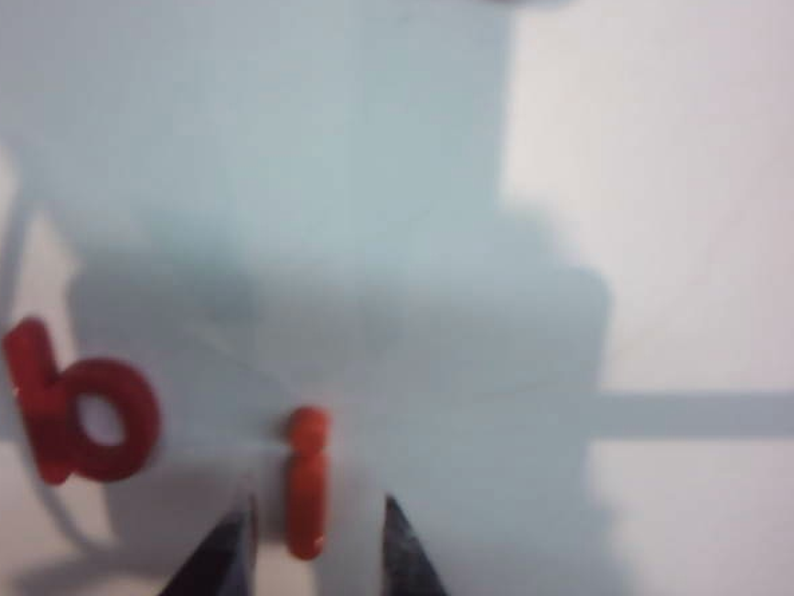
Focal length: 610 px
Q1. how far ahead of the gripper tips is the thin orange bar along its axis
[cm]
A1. 1.8cm

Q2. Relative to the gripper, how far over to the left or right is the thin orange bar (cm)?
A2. left 0.4cm

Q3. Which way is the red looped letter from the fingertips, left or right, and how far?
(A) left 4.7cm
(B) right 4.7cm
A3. (A) left 4.7cm

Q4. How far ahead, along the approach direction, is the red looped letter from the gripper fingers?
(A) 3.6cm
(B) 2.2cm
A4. (B) 2.2cm

